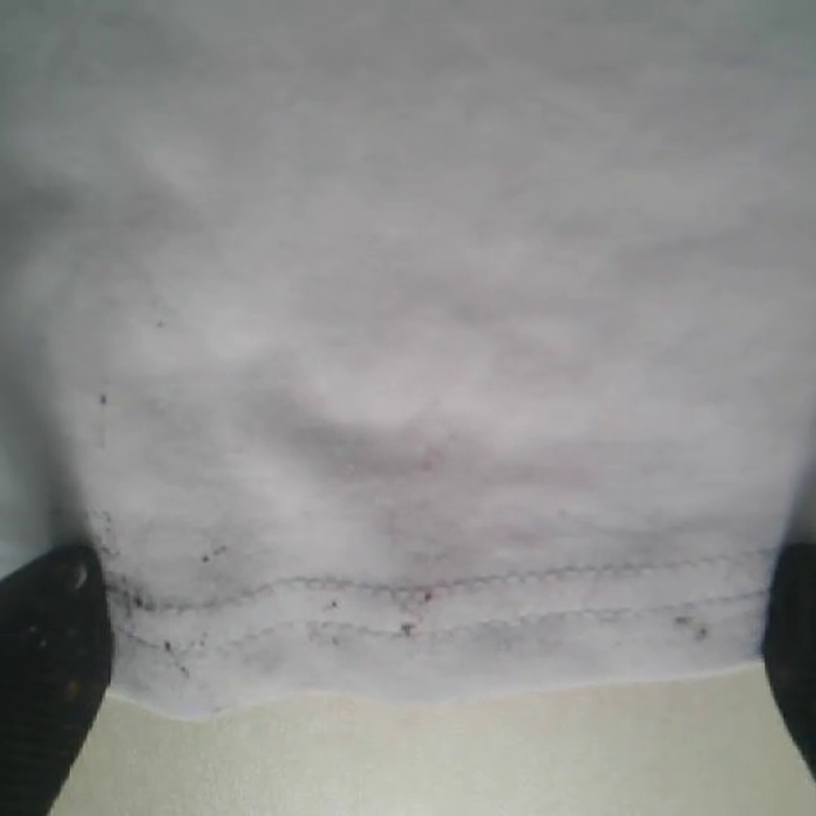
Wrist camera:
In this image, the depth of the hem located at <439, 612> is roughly 123 mm.
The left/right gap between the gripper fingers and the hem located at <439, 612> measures 1 mm left.
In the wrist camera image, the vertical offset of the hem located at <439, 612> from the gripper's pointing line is 2 mm down.
